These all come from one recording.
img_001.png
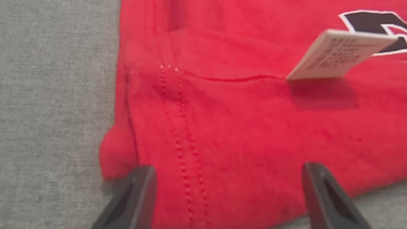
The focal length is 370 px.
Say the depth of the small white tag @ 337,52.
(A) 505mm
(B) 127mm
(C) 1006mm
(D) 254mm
(B)
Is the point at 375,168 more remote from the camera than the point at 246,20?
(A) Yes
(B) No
(B)
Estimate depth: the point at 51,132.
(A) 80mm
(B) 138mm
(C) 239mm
(B)
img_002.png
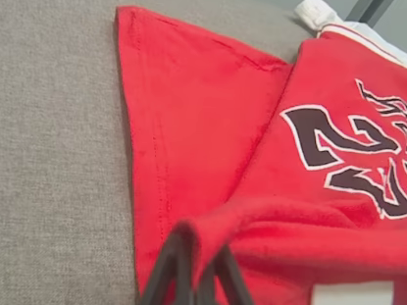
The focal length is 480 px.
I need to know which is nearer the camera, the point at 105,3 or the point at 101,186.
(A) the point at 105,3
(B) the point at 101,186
(B)
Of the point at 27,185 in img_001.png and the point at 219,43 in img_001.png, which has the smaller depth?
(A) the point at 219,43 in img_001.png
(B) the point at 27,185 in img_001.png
(B)
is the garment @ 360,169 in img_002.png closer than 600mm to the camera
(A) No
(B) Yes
(B)
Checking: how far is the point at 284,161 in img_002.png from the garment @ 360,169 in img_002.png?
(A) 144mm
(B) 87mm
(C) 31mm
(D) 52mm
(D)
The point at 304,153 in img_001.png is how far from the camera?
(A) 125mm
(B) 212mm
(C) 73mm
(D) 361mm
(A)
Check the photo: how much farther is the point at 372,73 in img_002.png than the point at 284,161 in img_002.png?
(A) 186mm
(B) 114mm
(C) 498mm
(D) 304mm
(B)
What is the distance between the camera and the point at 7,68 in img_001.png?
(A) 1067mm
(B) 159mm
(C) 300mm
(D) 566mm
(B)
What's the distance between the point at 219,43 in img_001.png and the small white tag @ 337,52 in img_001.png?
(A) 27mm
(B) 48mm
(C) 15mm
(B)
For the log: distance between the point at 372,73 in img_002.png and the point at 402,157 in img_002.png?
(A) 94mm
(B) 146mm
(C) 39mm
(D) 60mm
(A)
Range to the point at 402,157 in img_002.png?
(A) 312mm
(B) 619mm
(A)
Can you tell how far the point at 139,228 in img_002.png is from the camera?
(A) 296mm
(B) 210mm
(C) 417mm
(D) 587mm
(B)
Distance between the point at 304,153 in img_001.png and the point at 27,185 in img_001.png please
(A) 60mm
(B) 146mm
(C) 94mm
(C)
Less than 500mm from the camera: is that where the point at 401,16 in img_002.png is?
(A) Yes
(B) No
(B)
